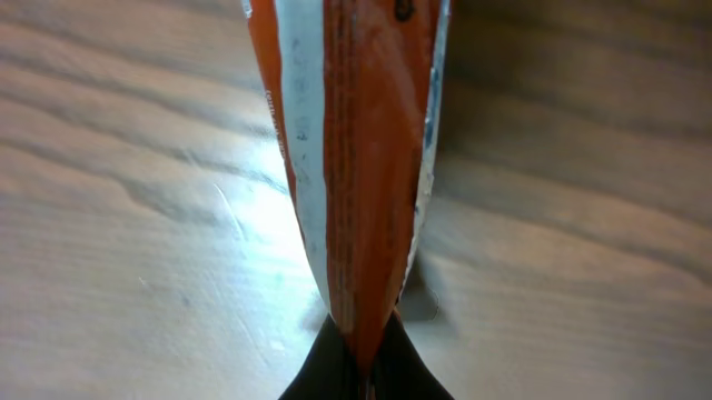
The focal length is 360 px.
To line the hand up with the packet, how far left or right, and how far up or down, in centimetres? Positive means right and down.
(0.0, -6.8)
